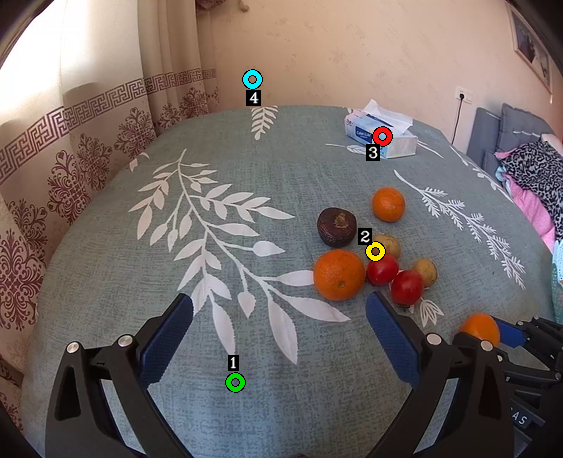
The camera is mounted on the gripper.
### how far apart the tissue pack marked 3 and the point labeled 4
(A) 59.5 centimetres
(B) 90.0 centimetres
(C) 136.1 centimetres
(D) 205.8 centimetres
B

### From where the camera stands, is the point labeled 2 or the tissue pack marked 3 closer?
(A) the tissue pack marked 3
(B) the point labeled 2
B

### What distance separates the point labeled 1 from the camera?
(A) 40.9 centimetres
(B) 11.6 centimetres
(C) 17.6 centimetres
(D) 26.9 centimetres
B

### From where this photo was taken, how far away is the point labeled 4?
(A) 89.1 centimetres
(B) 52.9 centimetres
A

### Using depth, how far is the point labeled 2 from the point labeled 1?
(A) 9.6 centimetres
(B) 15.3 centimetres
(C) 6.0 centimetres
B

